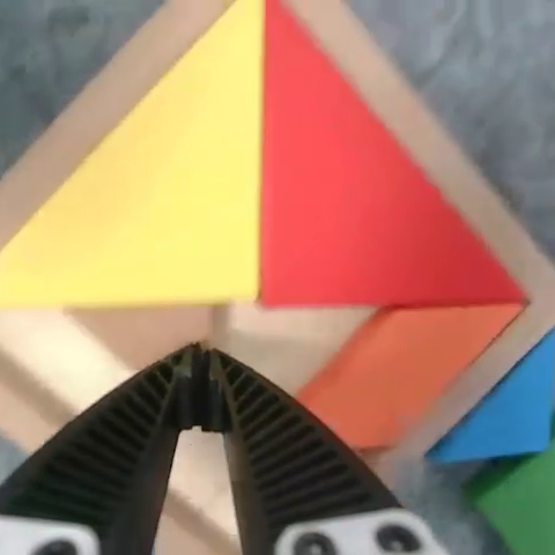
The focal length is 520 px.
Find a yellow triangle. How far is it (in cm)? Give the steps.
Position in the image: (153, 224)
Endpoints: (98, 146), (255, 294)
Apparent span = sqrt((255 - 98)**2 + (294 - 146)**2) = 216 px
Real span ~ 4.7 cm
Distance from the camera = focal length * real span / apparent span = 520 * 4.7 / 216 = 11.3 cm
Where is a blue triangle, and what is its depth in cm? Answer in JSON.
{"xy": [510, 422], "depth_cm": 13.8}
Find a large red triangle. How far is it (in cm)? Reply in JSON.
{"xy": [361, 231], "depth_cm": 12.1}
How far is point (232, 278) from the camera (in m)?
0.12
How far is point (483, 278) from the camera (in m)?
0.13
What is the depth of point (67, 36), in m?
0.12
